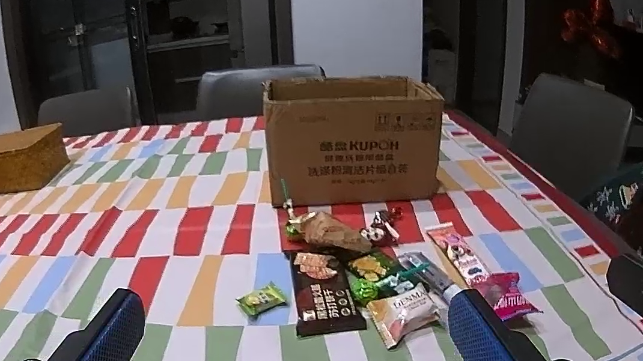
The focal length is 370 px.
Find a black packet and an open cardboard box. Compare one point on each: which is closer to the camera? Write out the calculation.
Black packet: at (322, 295), depth ≈ 33.7 cm
Open cardboard box: at (352, 145), depth ≈ 47.0 cm
Compare the depths: 33.7 < 47.0
Closer to the camera: black packet
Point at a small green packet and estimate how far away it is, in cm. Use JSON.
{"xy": [262, 300], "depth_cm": 33.9}
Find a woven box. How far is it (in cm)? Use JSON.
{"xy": [18, 157], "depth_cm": 58.5}
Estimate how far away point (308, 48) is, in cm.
157.2
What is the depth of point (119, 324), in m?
0.09
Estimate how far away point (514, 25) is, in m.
2.31
